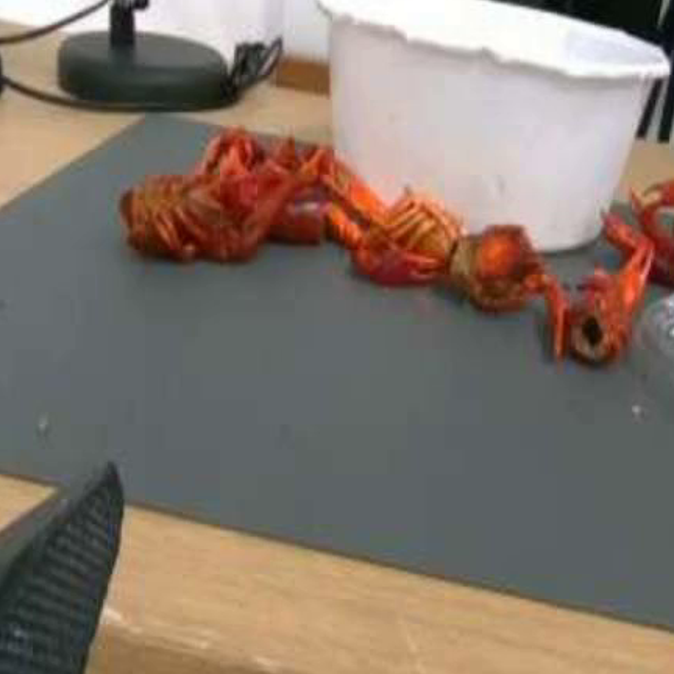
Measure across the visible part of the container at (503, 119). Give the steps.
Actual span ≈ 18.0 cm
Endpoints: (331, 75), (627, 152)
Apparent span = √((627 - 331)² + (152 - 75)²) = 306 px
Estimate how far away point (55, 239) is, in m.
0.39
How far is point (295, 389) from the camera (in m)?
0.31
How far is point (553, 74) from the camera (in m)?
0.40
